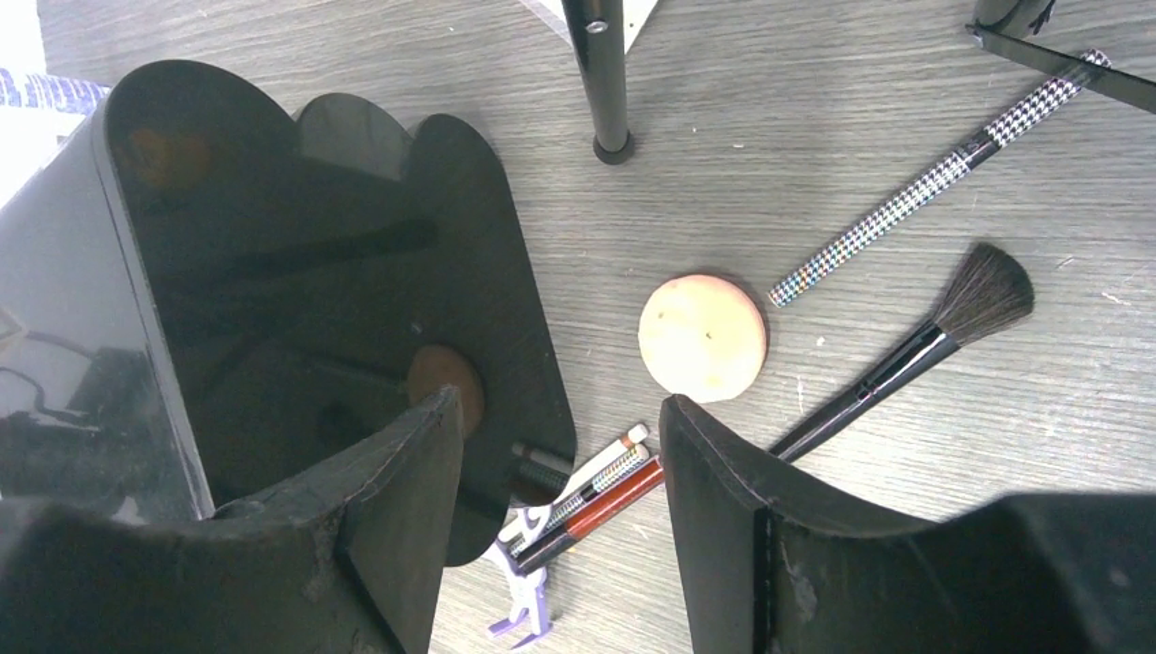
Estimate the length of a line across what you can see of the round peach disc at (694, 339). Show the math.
True size ≈ 5.8 cm
Edge pixels: (640, 339), (765, 339)
Size in pixels = 765 − 640 = 125 px
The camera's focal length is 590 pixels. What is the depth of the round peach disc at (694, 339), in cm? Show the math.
Distance = focal length × true size / size in pixels = 590 × 5.8 / 125 = 27.4 cm
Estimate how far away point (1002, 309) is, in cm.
20.7
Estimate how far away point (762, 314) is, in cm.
26.2
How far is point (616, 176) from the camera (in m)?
0.287
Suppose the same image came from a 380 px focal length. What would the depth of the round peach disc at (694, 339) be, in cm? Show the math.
Distance = focal length × true size / size in pixels = 380 × 5.8 / 125 = 17.6 cm
